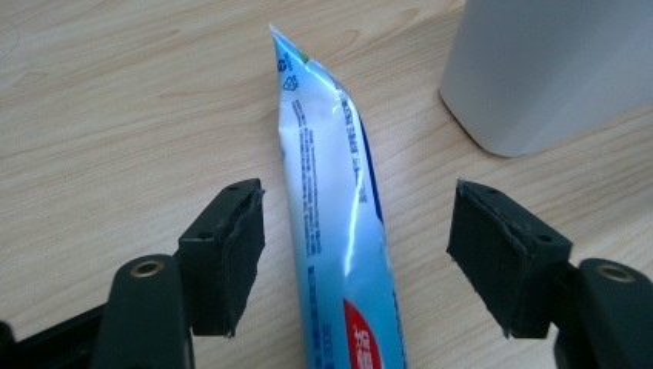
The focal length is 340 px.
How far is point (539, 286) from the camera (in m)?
0.069
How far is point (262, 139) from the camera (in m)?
0.199
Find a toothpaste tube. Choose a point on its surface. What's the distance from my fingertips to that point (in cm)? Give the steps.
Where the fingertips would meet: at (355, 207), depth ≈ 11.4 cm
Toothpaste tube: at (345, 285), depth ≈ 12.5 cm
Ahead = object depth - fingertip depth = 12.5 - 11.4 = 1.1 cm
Right of the fingertips ≈ -0.3 cm
Down from the fingertips ≈ 3.0 cm
Straight-line distance = √(ahead² + right² + down²) = √(1.1² + (-0.3)² + 3.0²) = 3.2 cm
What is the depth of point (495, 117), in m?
0.167
